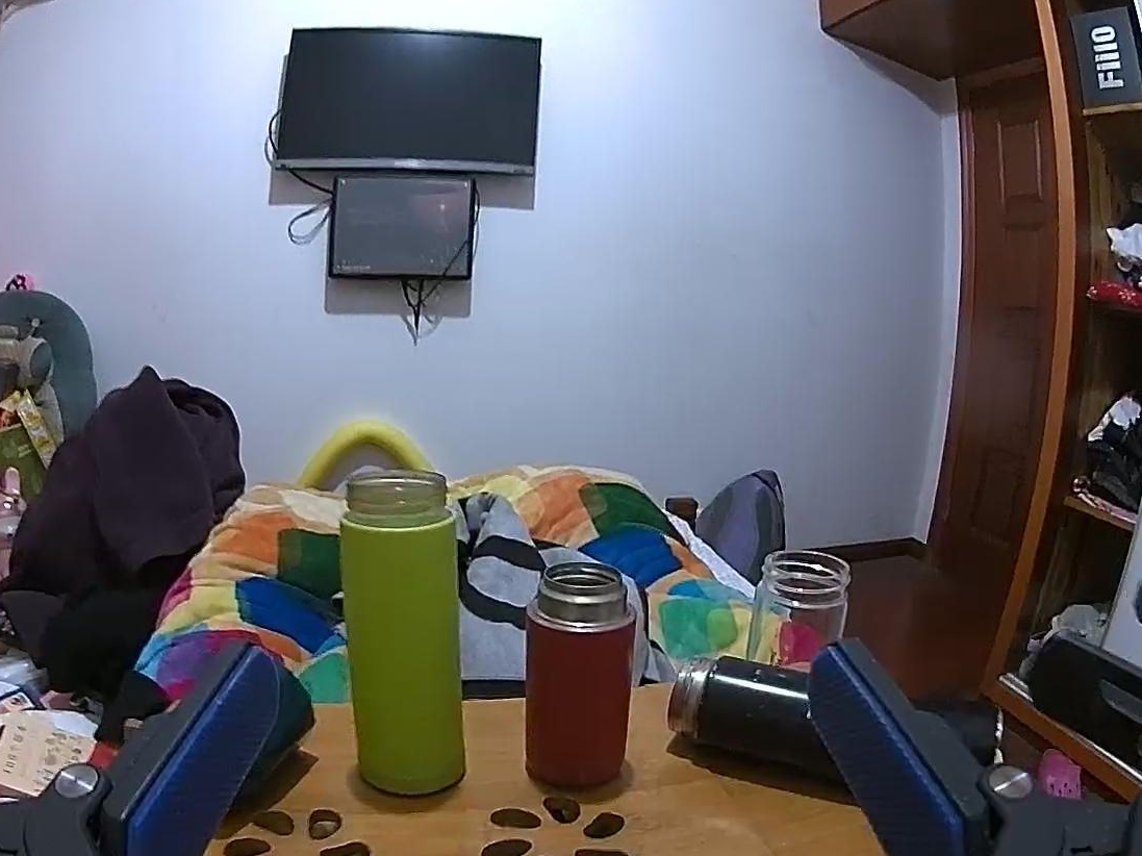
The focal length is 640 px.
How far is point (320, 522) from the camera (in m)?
0.937
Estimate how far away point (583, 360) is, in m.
1.931
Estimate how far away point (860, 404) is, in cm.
221.0
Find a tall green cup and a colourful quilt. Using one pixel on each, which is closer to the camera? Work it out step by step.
Tall green cup: at (397, 525), depth: about 30.7 cm
Colourful quilt: at (263, 581), depth: about 79.0 cm
Compare the depths: 30.7 < 79.0
Answer: tall green cup
